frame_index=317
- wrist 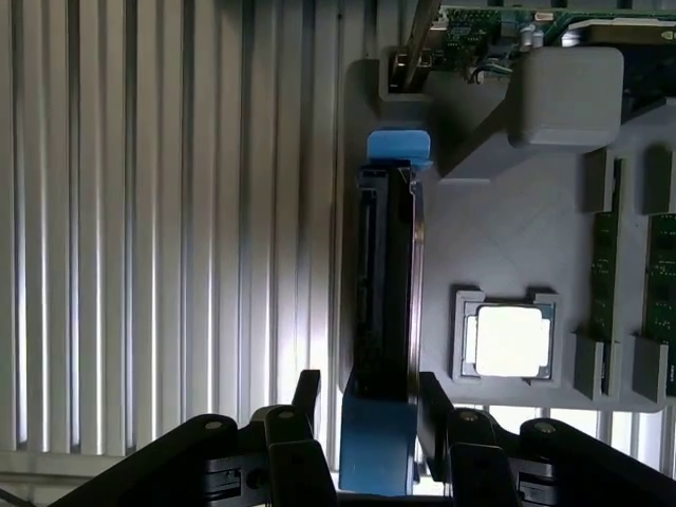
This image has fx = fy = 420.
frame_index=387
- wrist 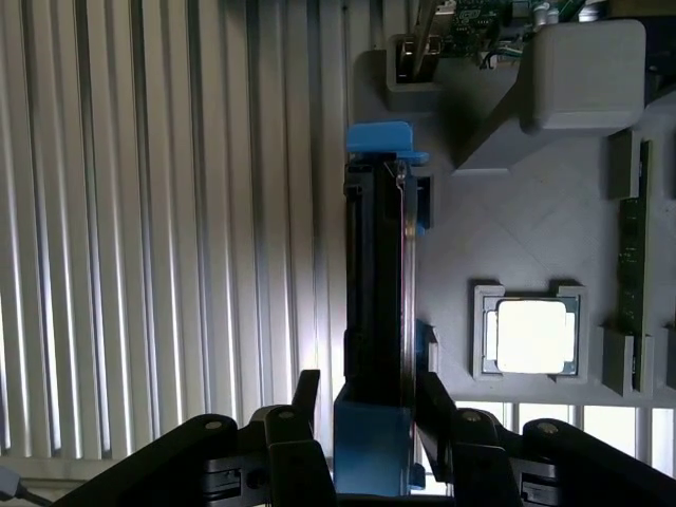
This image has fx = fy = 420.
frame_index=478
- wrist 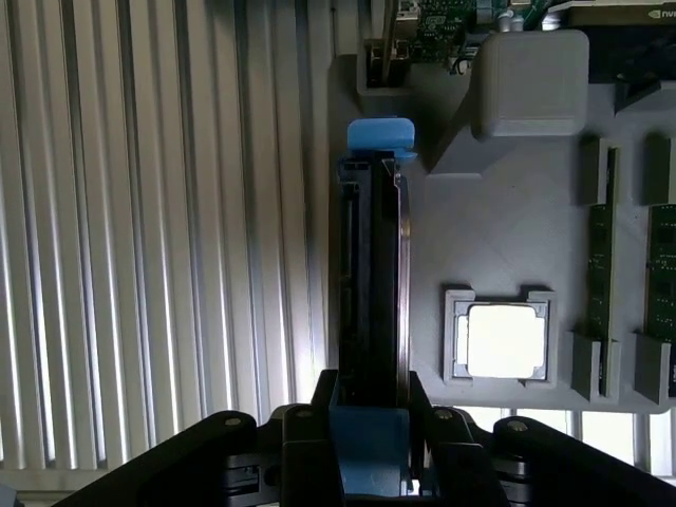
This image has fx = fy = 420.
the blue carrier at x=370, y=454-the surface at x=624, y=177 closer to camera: The blue carrier at x=370, y=454.
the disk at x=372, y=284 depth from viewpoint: 5.0 in.
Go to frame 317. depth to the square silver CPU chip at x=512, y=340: 9.8 in.
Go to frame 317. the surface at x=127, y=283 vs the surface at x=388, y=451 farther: The surface at x=127, y=283.
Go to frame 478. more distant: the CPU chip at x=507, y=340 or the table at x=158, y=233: The table.
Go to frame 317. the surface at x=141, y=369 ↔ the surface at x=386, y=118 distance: 9.2 in.
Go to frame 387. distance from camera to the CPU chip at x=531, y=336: 9.4 in.
